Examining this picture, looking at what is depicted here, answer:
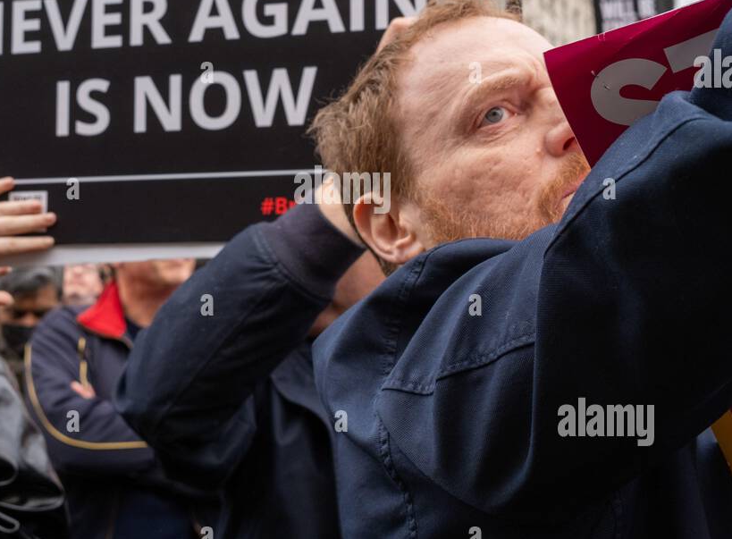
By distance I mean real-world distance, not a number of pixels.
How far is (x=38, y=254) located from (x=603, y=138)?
1.57 m

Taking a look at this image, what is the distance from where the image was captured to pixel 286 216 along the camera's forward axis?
2194 mm

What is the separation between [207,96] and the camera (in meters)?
2.53

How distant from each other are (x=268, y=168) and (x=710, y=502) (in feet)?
4.30

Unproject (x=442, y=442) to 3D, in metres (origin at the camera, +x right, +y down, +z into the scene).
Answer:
(0.08, 0.18, 1.17)

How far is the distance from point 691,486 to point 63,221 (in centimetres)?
158

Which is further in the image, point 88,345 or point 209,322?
point 88,345

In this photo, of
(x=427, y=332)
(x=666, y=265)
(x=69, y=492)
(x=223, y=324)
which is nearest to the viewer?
(x=666, y=265)

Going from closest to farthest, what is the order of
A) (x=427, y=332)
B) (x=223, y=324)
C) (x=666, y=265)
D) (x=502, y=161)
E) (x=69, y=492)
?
(x=666, y=265) < (x=427, y=332) < (x=502, y=161) < (x=223, y=324) < (x=69, y=492)

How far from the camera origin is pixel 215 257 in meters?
2.29

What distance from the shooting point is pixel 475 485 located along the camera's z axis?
116cm

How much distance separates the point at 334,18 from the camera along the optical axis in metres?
2.49

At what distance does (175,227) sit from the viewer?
2502 millimetres

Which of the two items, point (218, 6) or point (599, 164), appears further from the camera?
point (218, 6)

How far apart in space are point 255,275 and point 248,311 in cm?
7

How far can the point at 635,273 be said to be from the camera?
0.95 metres

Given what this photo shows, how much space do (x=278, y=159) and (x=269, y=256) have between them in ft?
1.30

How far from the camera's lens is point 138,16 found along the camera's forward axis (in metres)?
2.57

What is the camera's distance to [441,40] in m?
1.73

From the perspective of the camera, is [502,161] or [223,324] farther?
[223,324]

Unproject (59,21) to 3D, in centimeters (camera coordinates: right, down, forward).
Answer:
(-71, -57, 259)

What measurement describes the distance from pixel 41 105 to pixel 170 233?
0.43 metres

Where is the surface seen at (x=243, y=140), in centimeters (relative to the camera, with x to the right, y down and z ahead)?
(-27, -29, 250)
